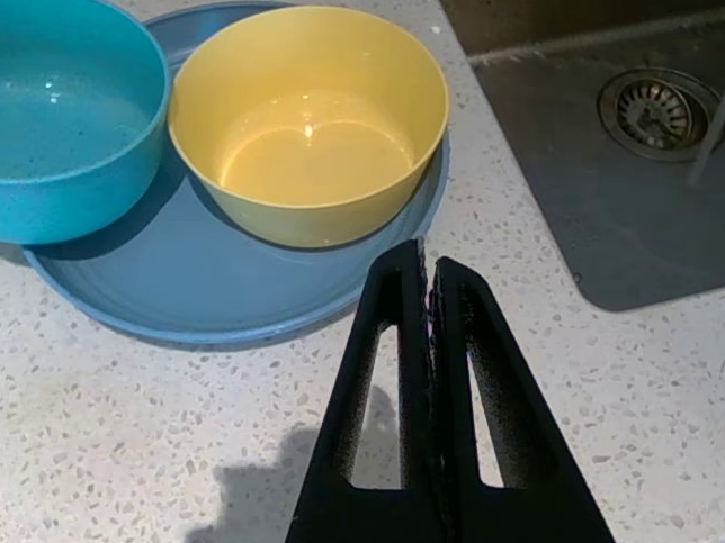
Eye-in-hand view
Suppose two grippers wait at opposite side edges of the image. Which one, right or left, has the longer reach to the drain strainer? Left
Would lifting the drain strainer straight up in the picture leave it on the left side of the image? No
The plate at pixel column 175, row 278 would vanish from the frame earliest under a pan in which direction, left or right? Right
